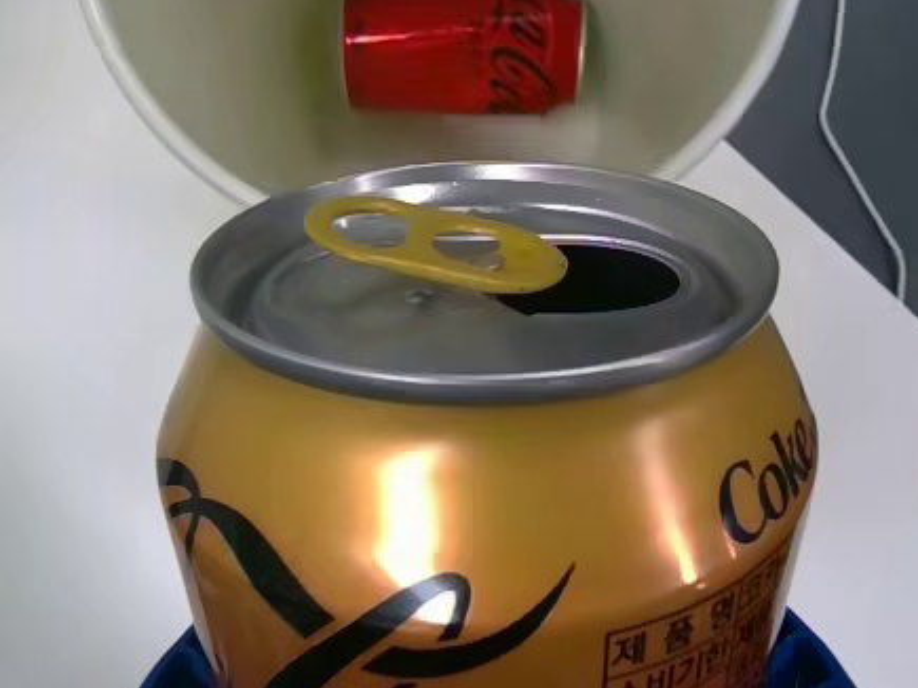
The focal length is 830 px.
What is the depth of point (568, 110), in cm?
43.7
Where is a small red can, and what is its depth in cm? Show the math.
Pixel: (391, 43)
Edges: (342, 44), (583, 44)
Size in pixels = 583 − 342 = 241 px
Physical size ≈ 11.5 cm
Depth = focal length × physical size / size in pixels = 830 × 11.5 / 241 = 39.6 cm
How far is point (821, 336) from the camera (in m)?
0.44
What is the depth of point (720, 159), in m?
0.45
